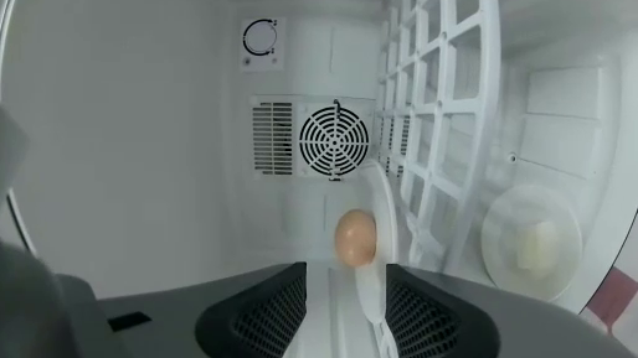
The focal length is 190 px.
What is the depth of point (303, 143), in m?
0.207
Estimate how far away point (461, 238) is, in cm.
7.9
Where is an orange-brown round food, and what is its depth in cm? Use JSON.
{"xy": [354, 235], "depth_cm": 14.6}
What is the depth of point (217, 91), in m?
0.167
